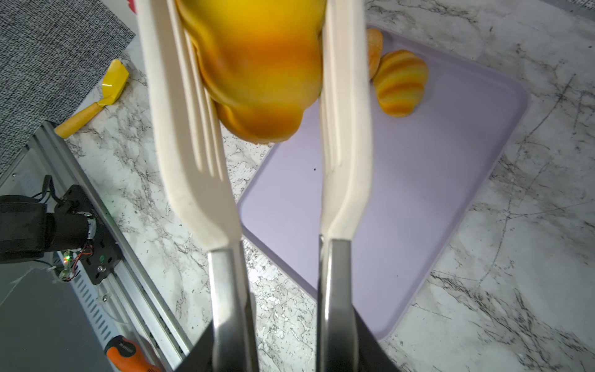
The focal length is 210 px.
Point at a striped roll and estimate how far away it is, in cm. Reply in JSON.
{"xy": [401, 83], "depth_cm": 27.8}
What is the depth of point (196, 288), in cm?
34.4
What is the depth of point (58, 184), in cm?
46.2
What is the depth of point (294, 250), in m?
0.31
